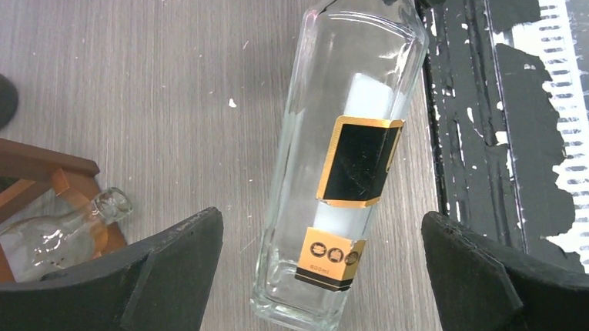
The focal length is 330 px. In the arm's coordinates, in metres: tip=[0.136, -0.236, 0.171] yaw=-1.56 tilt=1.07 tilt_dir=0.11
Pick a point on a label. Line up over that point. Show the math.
Label: pixel (329, 256)
Going straight down, the gripper lands at: (333, 221)
Error right in the image ~ -0.004 m
Error up in the image ~ -0.020 m
Image right, in the arm's axes = (cos(yaw), sin(yaw)) = (cos(-1.56), sin(-1.56)) = (0.011, -1.000)
Image up, in the arm's axes = (-sin(yaw), cos(yaw)) = (1.000, 0.011)
Move = error right * image right + error up * image up = -0.004 * (0.011, -1.000) + (-0.020) * (1.000, 0.011) = (-0.020, 0.004) m
New position = tip + move = (0.136, -0.236) + (-0.020, 0.004) = (0.116, -0.232) m
Distance to move = sqrt((-0.020)**2 + 0.004**2) = 0.02040 m
Lined up already (within 0.02 m)? 0.02040 >= 0.02, so no
